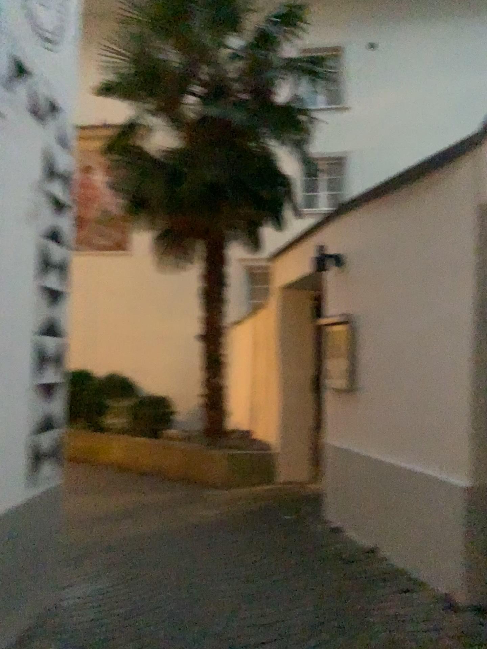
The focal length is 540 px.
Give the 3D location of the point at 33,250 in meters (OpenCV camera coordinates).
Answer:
(-1.06, -0.34, 2.75)

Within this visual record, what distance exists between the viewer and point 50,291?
317 cm

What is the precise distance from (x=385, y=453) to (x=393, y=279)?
1.16 meters

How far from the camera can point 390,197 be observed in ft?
12.2

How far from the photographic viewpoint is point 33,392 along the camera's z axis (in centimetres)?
276

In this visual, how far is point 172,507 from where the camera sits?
196 inches

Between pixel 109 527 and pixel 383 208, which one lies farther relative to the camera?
pixel 109 527

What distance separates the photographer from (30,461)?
2.75 m

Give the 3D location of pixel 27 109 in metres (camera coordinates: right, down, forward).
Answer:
(-1.05, -1.02, 2.65)

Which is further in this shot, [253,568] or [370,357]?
[370,357]

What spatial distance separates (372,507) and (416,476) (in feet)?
1.84

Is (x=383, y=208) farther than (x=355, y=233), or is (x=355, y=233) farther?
(x=355, y=233)

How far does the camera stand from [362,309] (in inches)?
155

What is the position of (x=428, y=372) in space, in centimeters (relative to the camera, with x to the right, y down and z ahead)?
(109, 32, 317)

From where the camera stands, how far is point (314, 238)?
15.7 ft

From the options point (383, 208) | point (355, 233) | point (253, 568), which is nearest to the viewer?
point (253, 568)

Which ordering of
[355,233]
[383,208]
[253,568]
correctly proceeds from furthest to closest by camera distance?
1. [355,233]
2. [383,208]
3. [253,568]

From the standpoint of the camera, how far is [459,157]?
3047 millimetres

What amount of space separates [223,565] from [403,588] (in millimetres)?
1122

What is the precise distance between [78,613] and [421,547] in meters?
1.88

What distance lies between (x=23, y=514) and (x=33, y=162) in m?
1.79

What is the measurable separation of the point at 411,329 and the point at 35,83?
99.6 inches

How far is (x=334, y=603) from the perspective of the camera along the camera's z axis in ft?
9.42
